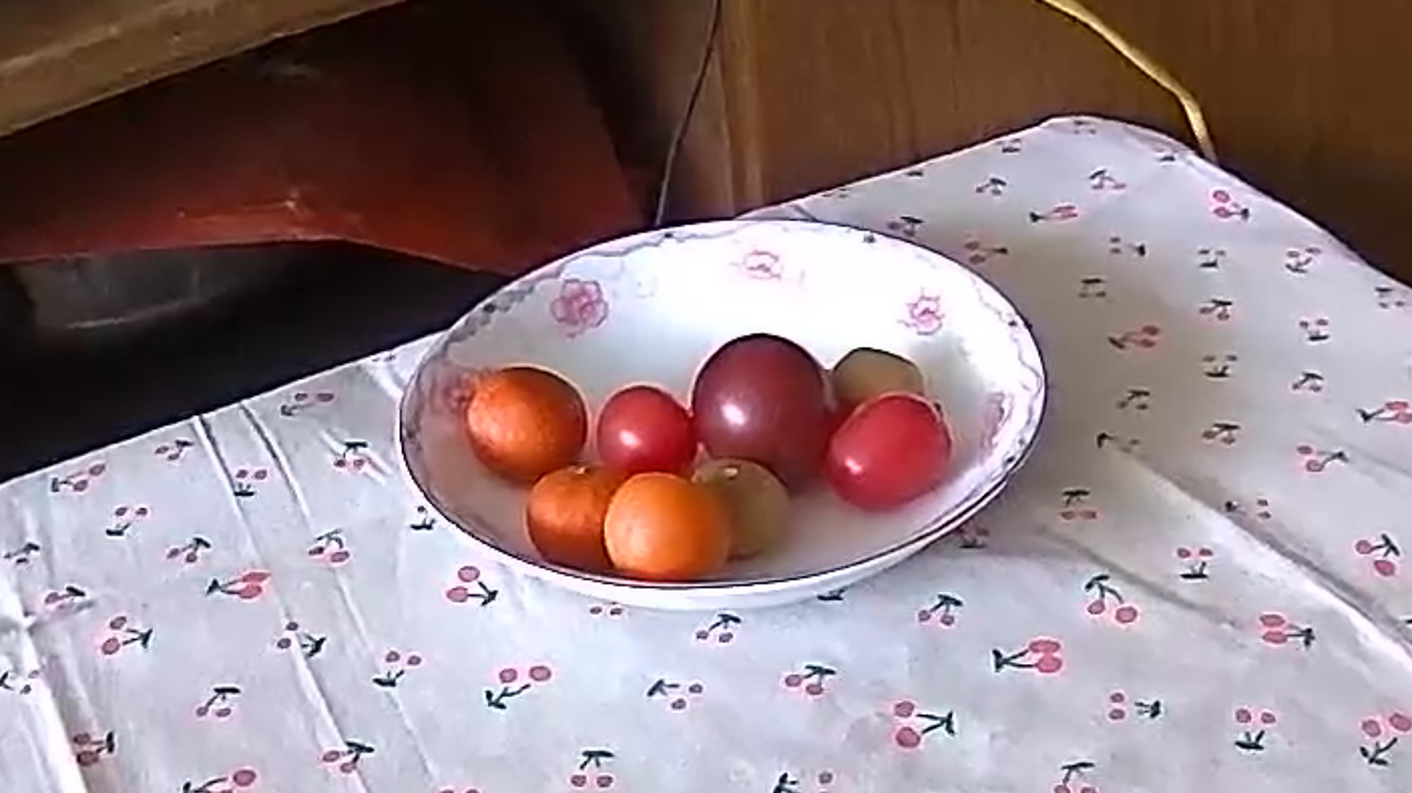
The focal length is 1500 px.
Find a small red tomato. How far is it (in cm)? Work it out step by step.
Position in the image: (888, 452)
Edge pixels: (826, 452), (951, 452)
Size in pixels = 951 − 826 = 125 px
Actual size ≈ 3.3 cm
Distance = focal length × actual size ÷ size in pixels = 1500 × 3.3 ÷ 125 = 39.6 cm
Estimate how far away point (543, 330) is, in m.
0.458
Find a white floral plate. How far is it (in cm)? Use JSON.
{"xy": [643, 308], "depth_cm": 46.3}
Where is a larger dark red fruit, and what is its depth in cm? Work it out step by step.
Position in the image: (766, 390)
Edge pixels: (698, 377), (831, 429)
Size in pixels = √((831 − 698)² + (429 − 377)²) = 143 px
Actual size ≈ 3.7 cm
Distance = focal length × actual size ÷ size in pixels = 1500 × 3.7 ÷ 143 = 38.8 cm
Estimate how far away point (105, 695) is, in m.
0.386
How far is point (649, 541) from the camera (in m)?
0.348
